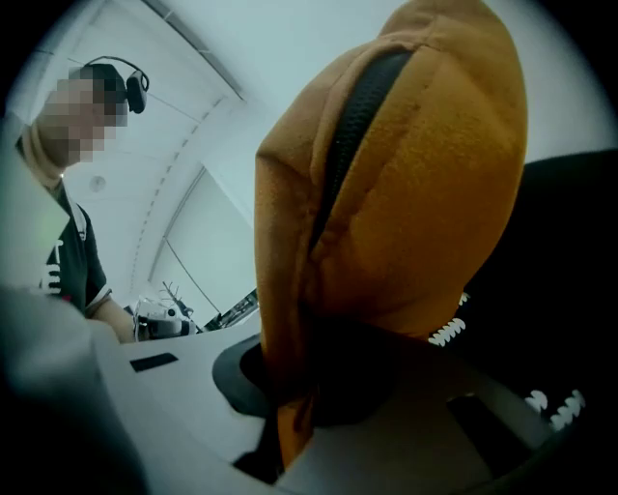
Does the spot at pixel x=249, y=223 or the spot at pixel x=193, y=314 sit farther from the camera? Answer: the spot at pixel x=193, y=314
Does the spot at pixel x=189, y=223 or the spot at pixel x=249, y=181 sit farther from the camera? Answer: the spot at pixel x=189, y=223
Does the spot at pixel x=264, y=123 or the spot at pixel x=183, y=212 sit farther from the camera? Answer: the spot at pixel x=183, y=212
Estimate the camera's range to the spot at pixel x=194, y=252. Answer: 182 centimetres
How far is it from the spot at pixel x=249, y=181 over to the spot at pixel x=194, y=252? Answer: 139 centimetres
